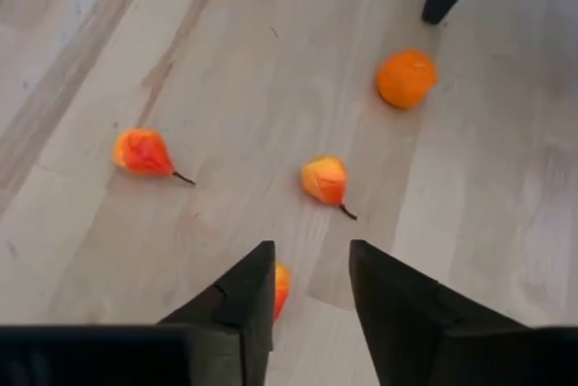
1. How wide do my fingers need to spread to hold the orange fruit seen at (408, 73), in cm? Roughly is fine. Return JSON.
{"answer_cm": 4}
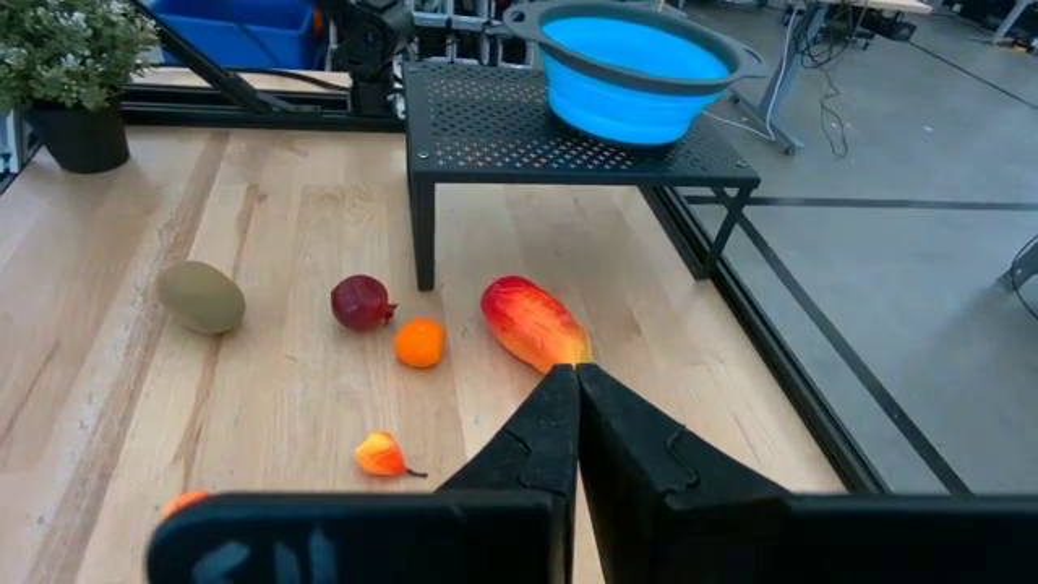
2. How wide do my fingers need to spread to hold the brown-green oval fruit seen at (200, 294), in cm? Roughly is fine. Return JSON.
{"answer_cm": 7}
